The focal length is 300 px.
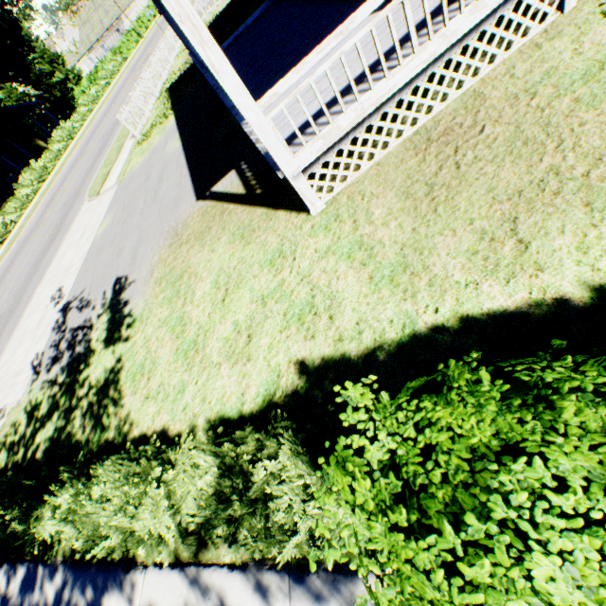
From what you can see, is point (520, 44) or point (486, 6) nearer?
point (486, 6)

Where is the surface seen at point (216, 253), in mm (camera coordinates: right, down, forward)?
(-1969, -1130, 6887)

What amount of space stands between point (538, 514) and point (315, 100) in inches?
261

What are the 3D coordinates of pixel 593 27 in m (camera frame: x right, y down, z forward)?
(4.25, -4.03, 4.44)

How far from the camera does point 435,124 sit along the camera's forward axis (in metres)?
5.19

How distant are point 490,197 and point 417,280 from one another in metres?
1.47

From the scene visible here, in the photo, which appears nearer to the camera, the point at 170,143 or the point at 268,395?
the point at 268,395

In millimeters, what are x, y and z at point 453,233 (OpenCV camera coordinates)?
(2006, -930, 4051)

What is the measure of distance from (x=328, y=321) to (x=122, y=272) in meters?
7.55

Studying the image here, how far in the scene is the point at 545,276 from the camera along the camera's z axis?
3.24 m

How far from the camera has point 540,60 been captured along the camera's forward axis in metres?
4.67

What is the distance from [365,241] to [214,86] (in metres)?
8.57

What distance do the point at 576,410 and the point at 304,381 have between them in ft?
10.0

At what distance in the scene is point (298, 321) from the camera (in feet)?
15.5

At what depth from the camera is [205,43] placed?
358 cm

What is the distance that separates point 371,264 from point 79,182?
22552 millimetres

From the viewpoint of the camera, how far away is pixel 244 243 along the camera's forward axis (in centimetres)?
648

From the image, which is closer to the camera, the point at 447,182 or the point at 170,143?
the point at 447,182

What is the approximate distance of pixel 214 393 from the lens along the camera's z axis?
4918 mm

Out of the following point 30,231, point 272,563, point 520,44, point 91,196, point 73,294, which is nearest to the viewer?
point 272,563

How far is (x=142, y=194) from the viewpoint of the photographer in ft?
38.1

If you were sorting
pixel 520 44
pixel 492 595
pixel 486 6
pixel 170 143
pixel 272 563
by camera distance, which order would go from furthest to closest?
1. pixel 170 143
2. pixel 520 44
3. pixel 486 6
4. pixel 272 563
5. pixel 492 595

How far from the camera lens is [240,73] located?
361 inches
